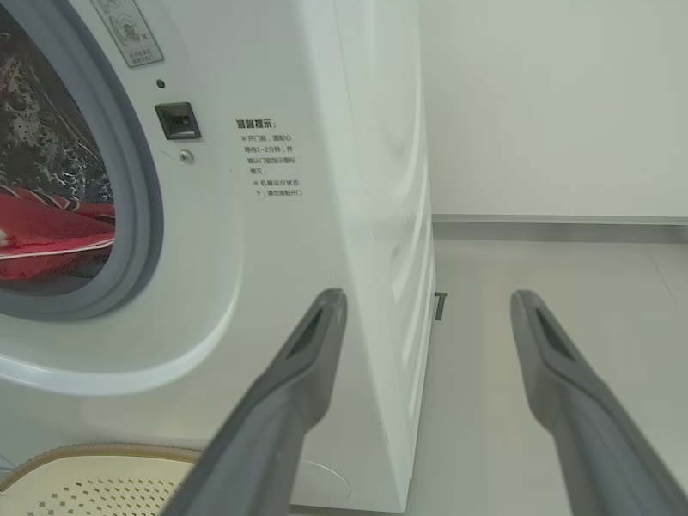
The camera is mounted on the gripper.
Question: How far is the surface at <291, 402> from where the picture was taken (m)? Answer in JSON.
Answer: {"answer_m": 0.076}

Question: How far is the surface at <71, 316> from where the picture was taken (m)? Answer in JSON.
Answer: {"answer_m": 0.401}

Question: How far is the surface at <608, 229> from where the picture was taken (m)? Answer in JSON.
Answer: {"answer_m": 0.944}

